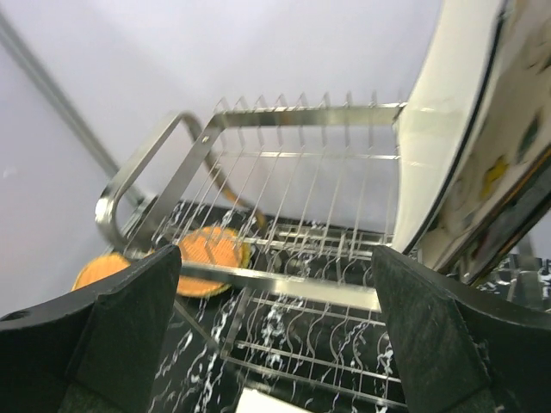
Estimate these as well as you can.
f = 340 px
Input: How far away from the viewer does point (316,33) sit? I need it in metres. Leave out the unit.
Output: 0.452
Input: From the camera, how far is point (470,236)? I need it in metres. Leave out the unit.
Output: 0.221
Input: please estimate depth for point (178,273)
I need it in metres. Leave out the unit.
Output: 0.150
